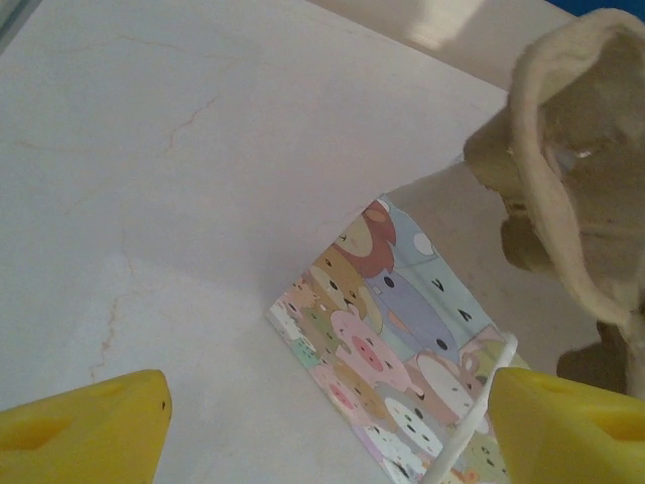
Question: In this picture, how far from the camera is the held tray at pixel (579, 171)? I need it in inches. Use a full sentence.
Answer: The depth of the held tray at pixel (579, 171) is 7.1 inches.

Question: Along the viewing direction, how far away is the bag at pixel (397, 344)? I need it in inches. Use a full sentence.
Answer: The distance between the camera and the bag at pixel (397, 344) comes out to 8.5 inches.

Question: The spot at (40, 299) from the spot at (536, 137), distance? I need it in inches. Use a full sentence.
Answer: distance from the spot at (40, 299) to the spot at (536, 137) is roughly 15.1 inches

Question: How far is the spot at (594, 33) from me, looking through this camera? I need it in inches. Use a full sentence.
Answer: The spot at (594, 33) has a depth from the camera of 5.3 inches.

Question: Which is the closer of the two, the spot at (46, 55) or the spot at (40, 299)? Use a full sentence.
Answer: Between the spot at (46, 55) and the spot at (40, 299), the one more in the foreground is the spot at (40, 299).

